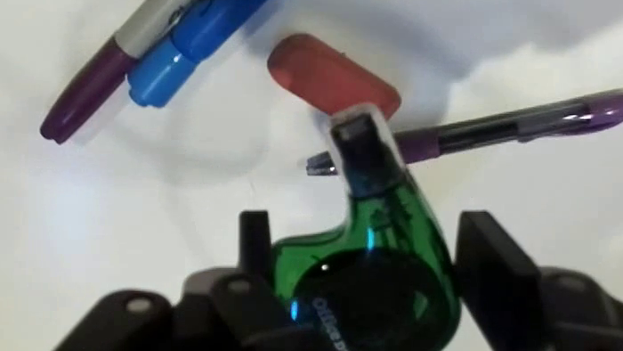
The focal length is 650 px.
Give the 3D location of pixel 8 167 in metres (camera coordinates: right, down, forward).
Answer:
(-0.125, -0.004, 0.258)

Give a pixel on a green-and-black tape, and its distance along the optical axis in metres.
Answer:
(375, 314), 0.158 metres

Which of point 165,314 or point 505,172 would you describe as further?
point 505,172

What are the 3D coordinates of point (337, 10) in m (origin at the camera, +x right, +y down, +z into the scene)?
(0.009, -0.060, 0.239)

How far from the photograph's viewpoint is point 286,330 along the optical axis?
0.337 feet

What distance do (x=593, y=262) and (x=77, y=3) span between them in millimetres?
267

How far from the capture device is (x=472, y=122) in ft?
0.900

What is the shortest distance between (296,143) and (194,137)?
0.139 feet

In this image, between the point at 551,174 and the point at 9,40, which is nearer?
the point at 9,40

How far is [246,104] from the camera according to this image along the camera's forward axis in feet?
0.842

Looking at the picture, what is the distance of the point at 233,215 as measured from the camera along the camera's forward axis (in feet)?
0.949

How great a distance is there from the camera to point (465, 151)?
285mm

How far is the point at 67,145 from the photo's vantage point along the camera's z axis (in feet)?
0.839

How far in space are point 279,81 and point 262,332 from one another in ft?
0.506

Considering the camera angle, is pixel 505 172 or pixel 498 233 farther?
pixel 505 172

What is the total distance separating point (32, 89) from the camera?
240mm

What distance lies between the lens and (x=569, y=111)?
0.273m

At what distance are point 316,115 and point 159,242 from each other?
95mm
